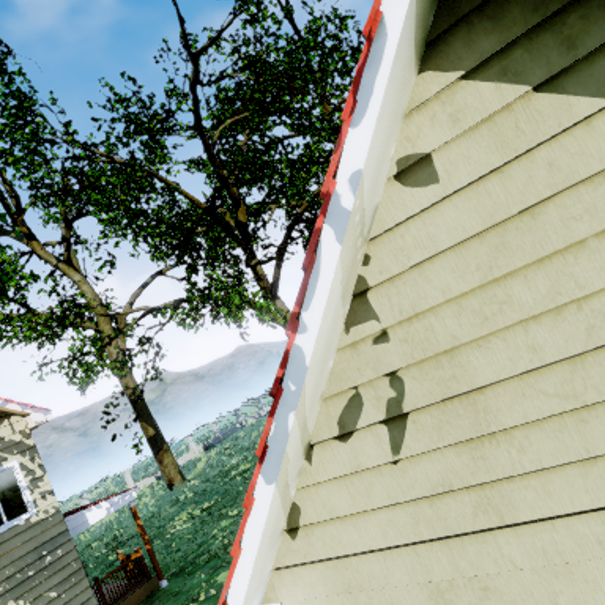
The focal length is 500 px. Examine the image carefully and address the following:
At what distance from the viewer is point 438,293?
2698mm

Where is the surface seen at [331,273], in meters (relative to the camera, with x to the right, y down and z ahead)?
(0.18, -0.17, 2.73)

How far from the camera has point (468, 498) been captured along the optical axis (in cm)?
286

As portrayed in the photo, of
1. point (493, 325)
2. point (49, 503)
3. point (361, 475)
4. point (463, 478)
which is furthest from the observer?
point (49, 503)

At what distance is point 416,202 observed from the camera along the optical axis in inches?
105

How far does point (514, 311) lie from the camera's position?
247cm

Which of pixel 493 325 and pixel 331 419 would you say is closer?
pixel 493 325

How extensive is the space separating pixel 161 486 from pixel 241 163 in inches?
1057

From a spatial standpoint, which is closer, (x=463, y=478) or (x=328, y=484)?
(x=463, y=478)

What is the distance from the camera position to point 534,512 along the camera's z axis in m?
2.64

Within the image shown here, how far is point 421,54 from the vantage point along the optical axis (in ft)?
8.10

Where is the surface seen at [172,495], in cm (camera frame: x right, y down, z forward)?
(-728, 1114, 3207)

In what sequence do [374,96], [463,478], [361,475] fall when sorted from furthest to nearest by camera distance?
[361,475] → [463,478] → [374,96]

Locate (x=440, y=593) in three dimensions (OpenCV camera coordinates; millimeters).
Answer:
(849, 1722, 3080)

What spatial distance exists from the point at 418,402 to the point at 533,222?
1215 millimetres

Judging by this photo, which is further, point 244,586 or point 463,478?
point 244,586

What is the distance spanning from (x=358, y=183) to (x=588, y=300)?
1.27 metres

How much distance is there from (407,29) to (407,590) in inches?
127

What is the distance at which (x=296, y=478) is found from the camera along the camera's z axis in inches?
140

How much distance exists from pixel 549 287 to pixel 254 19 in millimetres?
17744

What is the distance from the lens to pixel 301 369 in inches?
118

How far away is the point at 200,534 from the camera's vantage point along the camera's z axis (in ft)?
69.3

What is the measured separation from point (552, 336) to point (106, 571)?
83.1ft
